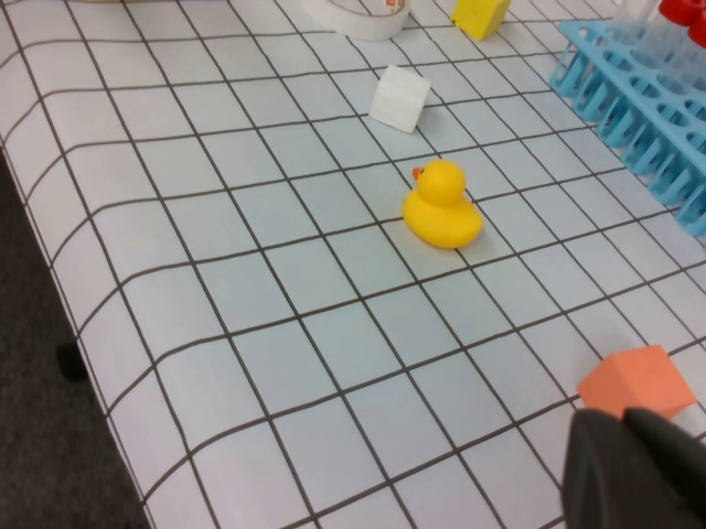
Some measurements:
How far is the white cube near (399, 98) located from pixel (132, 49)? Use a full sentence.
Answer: A string stretched from the white cube near (399, 98) to pixel (132, 49) would measure 18.3 cm.
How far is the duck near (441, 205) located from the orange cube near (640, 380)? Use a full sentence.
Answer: A string stretched from the duck near (441, 205) to the orange cube near (640, 380) would measure 14.5 cm.
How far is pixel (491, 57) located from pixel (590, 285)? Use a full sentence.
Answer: A string stretched from pixel (491, 57) to pixel (590, 285) would measure 25.0 cm.
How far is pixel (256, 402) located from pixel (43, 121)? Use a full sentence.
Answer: A string stretched from pixel (256, 402) to pixel (43, 121) would measure 22.0 cm.
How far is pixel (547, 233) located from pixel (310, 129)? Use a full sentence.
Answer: A string stretched from pixel (547, 233) to pixel (310, 129) would measure 17.5 cm.
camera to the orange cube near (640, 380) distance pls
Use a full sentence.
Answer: The orange cube near (640, 380) has a depth from the camera of 33.6 cm.
